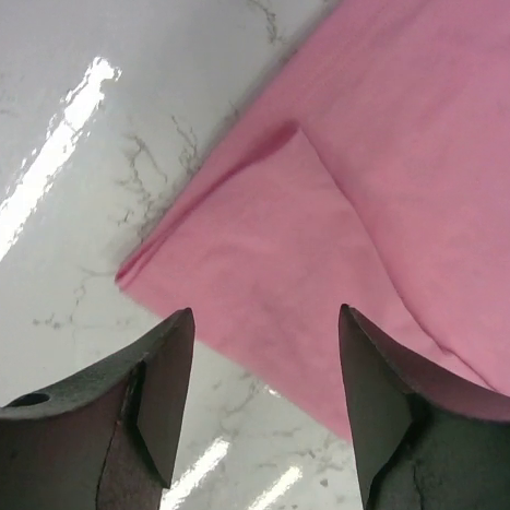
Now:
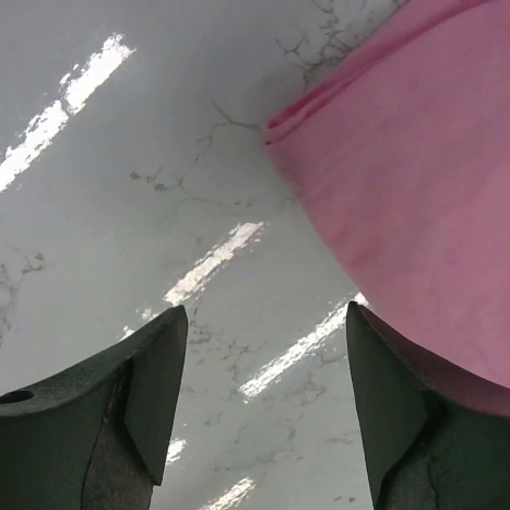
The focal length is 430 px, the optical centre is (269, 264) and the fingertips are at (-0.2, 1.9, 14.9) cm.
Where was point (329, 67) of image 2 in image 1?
[154, 223]
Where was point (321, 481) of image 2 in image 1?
[262, 496]
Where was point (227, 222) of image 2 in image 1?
[115, 336]
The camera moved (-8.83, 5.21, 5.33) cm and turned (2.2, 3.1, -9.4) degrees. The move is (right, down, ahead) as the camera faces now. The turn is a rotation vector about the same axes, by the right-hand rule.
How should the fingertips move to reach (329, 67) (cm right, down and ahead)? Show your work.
In image 1: (154, 223)
Lens distortion: small
Corrected for the turn = (154, 223) rotated by (-2.2, -3.1, 9.4) degrees = (136, 219)
Parallax in x = 136 - 329 = -193 px
Pixels from centre = 136 - 269 = -133 px
Depth = (focal length * move right - pixels from centre * move ahead) / parallax = (430 * (-8.83) - (-133) * 5.33) / (-193) = (-3796.9 - (-708.89)) / (-193) = -3088.01 / (-193) = 16.0 cm
Right of the camera = (x - centre x) * depth / focal length = (329 - 269) * 16.0 / 430 = 2.2 cm
Down from the camera = (y - centre y) * depth / focal length = (67 - 264) * 16.0 / 430 = -7.3 cm
Offset = (right, down, depth) - fingertips = (2.2, -7.3, 16.0) - (-0.2, 1.9, 14.9) = (2.4, -9.2, 1.1) cm
Between the fingers? no
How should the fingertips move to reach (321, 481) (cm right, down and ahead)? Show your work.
In image 1: (262, 496)
Lens distortion: small
Corrected for the turn = (262, 496) rotated by (-2.2, -3.1, 9.4) degrees = (198, 513)
Parallax in x = 198 - 321 = -123 px
Pixels from centre = 198 - 269 = -71 px
Depth = (focal length * move right - pixels from centre * move ahead) / parallax = (430 * (-8.83) - (-71) * 5.33) / (-123) = (-3796.9 - (-378.43)) / (-123) = -3418.47 / (-123) = 27.8 cm
Right of the camera: about 3.4 cm
Down from the camera: about 14.2 cm
Offset = (right, down, depth) - fingertips = (3.4, 14.2, 27.8) - (-0.2, 1.9, 14.9) = (3.6, 12.3, 12.9) cm
Between the fingers? no
